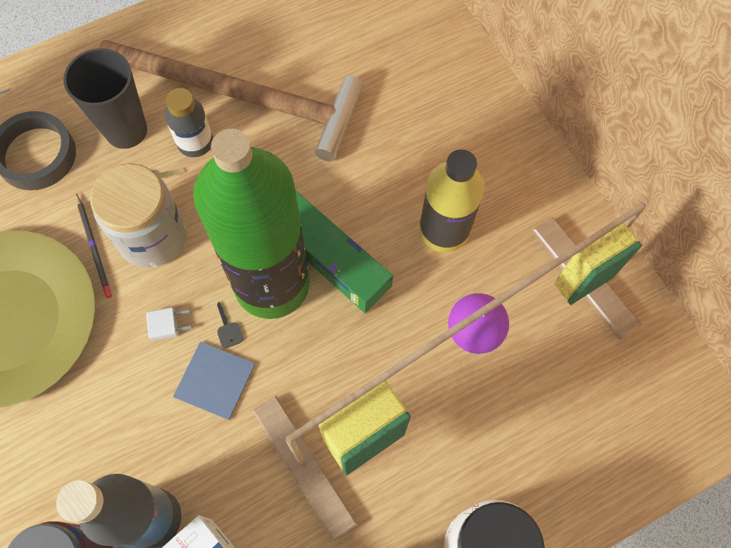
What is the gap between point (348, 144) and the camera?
955 mm

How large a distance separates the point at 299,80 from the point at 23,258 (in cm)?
39.7

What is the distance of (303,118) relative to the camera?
37.71 inches

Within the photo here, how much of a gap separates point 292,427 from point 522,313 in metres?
0.288

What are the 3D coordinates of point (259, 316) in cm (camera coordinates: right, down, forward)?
(-12.0, 4.8, 87.0)

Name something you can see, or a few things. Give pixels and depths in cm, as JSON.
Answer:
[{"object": "plug", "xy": [164, 323], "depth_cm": 85.5}]

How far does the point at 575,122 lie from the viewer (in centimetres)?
91.2

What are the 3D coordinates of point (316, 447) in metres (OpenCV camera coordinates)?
(-0.052, 0.185, 0.824)

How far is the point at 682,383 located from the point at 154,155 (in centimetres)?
67.0

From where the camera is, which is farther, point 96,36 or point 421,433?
point 96,36

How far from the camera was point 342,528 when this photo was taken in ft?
2.573

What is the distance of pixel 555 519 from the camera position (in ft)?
2.628

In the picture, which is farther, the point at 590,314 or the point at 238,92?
the point at 238,92

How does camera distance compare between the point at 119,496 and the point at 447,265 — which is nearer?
the point at 119,496

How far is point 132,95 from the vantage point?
869mm

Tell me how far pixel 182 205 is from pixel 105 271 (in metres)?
0.118

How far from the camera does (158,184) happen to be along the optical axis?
808mm

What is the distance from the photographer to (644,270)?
90.0 centimetres
